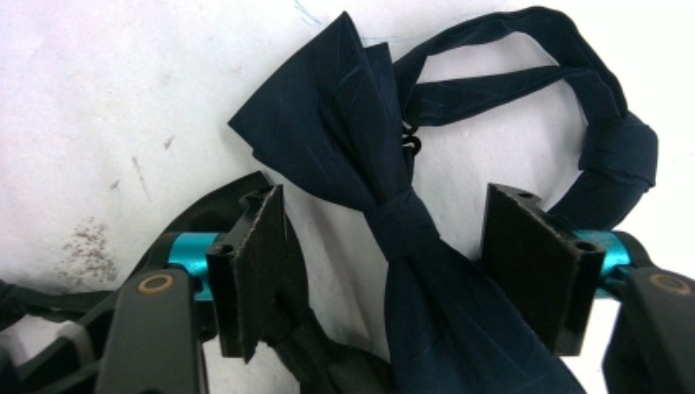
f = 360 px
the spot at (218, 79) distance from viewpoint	11.2cm
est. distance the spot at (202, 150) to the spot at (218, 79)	2.3cm
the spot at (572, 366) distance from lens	12.6cm
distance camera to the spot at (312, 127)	10.2cm
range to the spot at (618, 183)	10.6cm
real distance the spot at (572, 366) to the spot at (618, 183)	6.8cm
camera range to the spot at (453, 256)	8.8cm
